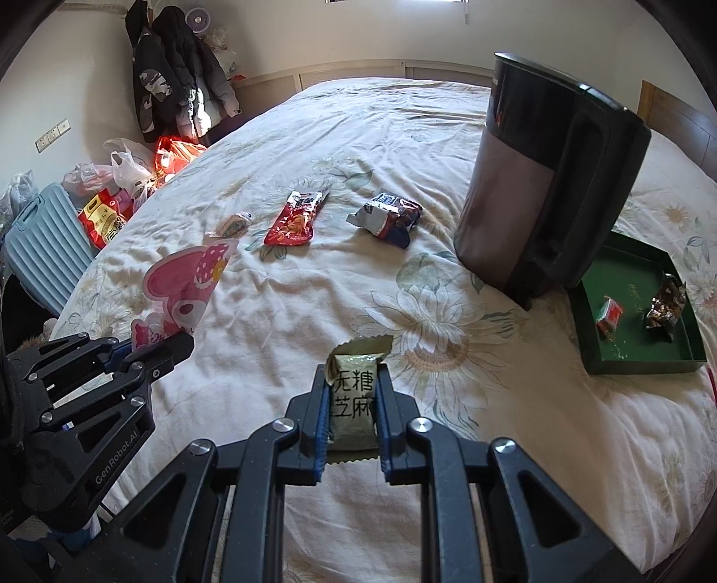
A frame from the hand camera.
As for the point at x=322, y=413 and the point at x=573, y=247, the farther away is the point at x=573, y=247.
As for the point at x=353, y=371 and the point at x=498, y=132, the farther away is the point at x=498, y=132.
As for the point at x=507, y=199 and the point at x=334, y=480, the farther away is the point at x=507, y=199.
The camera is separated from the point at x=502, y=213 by 22.4 centimetres.
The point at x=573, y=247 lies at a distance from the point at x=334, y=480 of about 23.1 centimetres.
